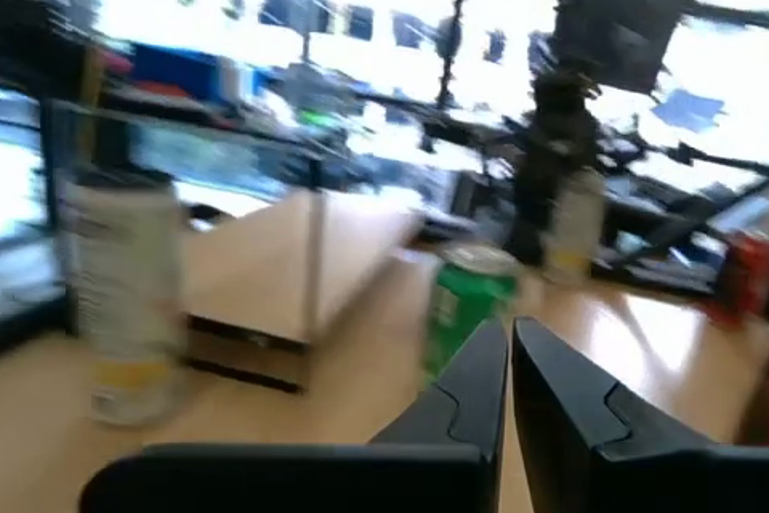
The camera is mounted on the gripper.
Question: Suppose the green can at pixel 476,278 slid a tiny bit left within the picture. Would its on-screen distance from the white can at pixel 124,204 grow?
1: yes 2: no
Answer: 2: no

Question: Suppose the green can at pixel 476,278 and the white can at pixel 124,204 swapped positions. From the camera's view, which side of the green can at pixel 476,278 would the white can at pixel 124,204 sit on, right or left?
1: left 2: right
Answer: 2: right

